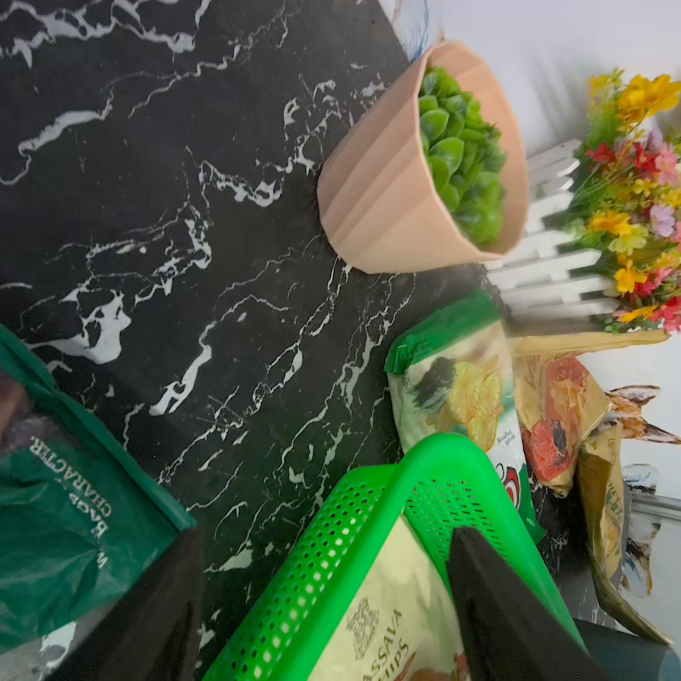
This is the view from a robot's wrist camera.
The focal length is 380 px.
**Question:** If this photo were printed as a transparency, would the green basket @ x=444, y=486 appear on the right or left when viewed face-up?
**Answer:** Right

**Question:** Should the camera pan left to bring the green basket @ x=444, y=486 to the centre of the shot?
**Answer:** No

